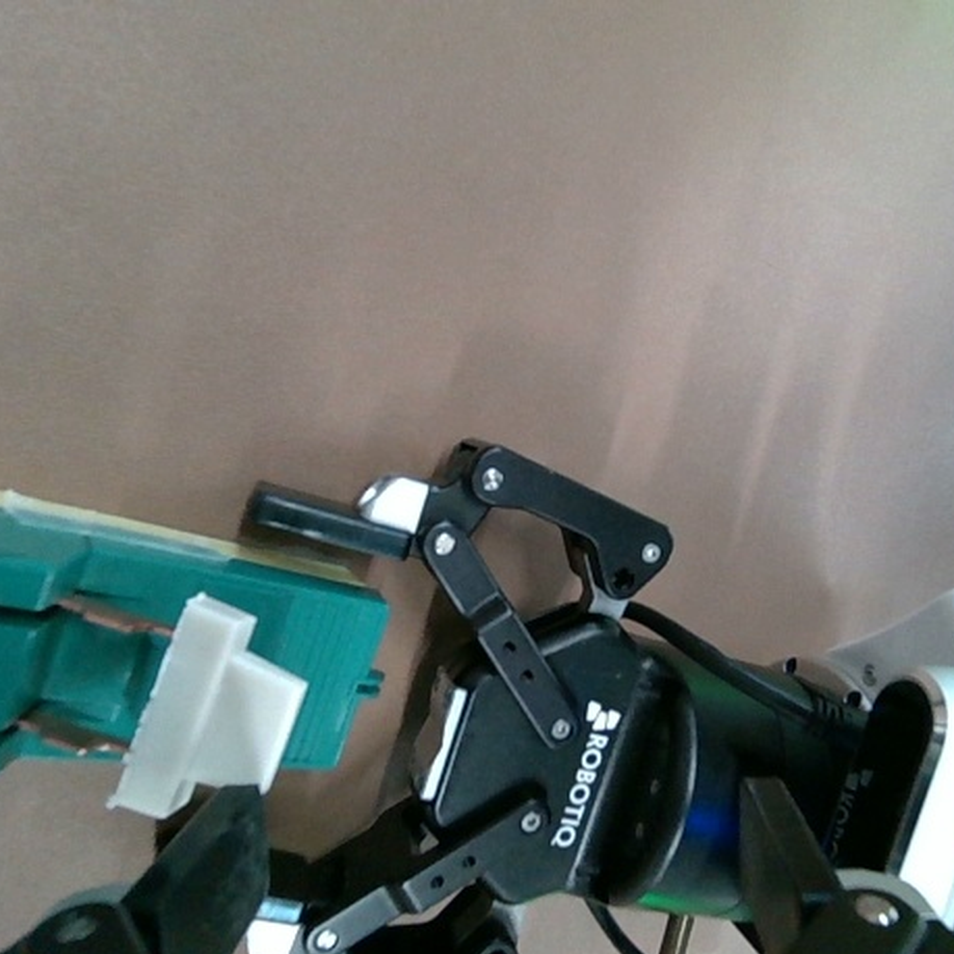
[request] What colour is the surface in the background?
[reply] Brownish beige
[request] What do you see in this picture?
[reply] A black robotic gripper is beside a green object with a white plastic piece on it, against a plain brownish surface, with the dark tips of your own gripper at the bottom edge.
[request] How far would the fingers have to move in a straight line to touch the point at pixel (200, 718) in cm?
[reply] 6.1 cm
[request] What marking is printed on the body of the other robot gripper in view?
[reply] It has the word ROBOTIQ and a small logo printed in white.
